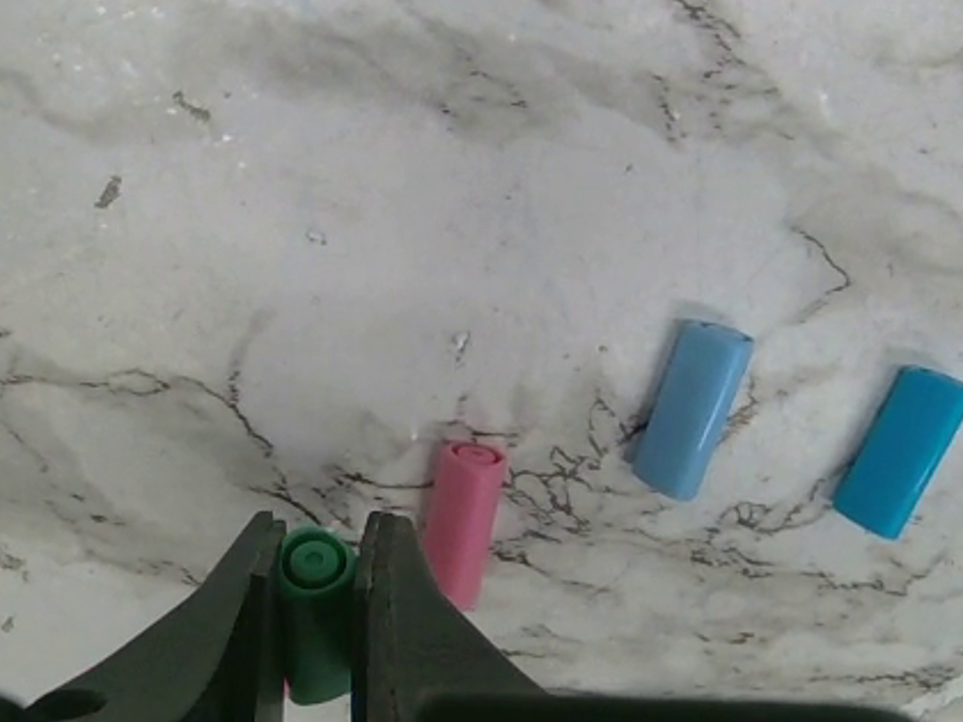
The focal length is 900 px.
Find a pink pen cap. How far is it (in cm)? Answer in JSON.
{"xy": [468, 468], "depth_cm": 16.1}
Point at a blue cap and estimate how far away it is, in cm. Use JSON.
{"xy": [927, 404], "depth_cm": 16.0}
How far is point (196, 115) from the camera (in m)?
0.144
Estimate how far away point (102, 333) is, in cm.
15.7
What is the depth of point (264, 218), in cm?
15.0
